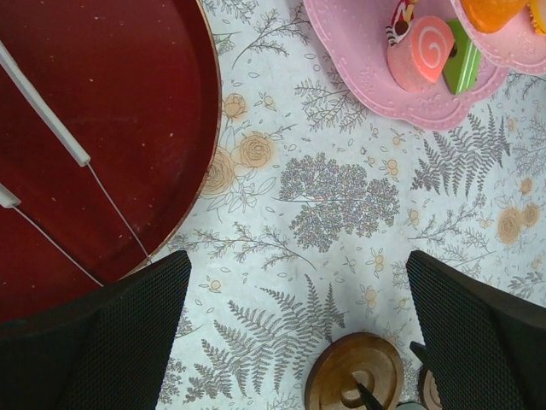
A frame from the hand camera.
### Which thirds line could the red tray seen at (x=113, y=55) reach without crossing the centre of the frame: right or left?
left

### For 'the gripper does not have the pink pastry on its ___ side' to be inaccurate in the camera view, which word goes in the blank, left or right?
right

### To get the pink pastry out of the picture by the shortest sideways route, do I slide it right or left?
right

